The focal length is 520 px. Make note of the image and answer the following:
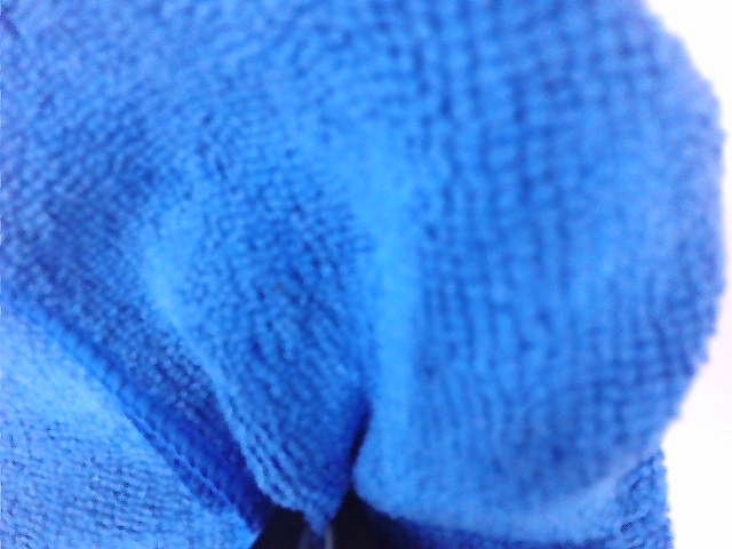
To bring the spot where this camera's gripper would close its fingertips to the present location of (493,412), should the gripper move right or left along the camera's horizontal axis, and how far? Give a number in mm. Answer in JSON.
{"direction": "right", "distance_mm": 25}

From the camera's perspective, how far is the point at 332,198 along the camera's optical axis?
0.07 metres

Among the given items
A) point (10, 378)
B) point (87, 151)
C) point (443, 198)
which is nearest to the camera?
point (443, 198)

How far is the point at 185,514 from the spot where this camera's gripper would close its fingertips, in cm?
2.9

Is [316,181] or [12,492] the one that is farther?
[12,492]

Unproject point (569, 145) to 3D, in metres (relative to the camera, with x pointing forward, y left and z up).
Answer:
(0.058, -0.022, 0.014)

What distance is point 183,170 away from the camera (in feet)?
0.27

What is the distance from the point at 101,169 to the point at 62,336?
32 millimetres

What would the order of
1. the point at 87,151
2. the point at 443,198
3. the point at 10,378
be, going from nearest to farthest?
the point at 443,198
the point at 87,151
the point at 10,378

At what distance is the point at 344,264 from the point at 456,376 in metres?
0.02

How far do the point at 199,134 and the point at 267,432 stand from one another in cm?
4.7

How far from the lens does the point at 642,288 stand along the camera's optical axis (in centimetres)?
6.2

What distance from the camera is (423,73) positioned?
0.194 ft

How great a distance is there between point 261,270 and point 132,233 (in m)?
0.03

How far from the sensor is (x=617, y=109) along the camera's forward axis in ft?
0.19

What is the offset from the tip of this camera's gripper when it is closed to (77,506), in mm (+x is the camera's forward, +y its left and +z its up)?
(17, 55, -14)

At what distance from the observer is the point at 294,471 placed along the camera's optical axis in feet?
0.27

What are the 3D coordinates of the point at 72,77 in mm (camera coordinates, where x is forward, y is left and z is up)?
(82, 47, 31)

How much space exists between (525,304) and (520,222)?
10 mm

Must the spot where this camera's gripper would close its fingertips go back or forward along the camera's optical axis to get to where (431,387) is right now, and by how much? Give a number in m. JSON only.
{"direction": "back", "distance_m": 0.026}

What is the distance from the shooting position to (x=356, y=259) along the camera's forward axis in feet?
0.24

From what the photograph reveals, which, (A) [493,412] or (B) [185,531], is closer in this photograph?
(A) [493,412]

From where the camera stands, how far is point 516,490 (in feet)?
0.23

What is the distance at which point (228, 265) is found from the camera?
8.2 centimetres

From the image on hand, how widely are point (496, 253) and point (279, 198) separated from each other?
0.03m

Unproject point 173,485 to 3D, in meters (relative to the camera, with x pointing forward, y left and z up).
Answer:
(0.100, 0.038, -0.040)

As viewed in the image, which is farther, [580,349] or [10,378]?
[10,378]
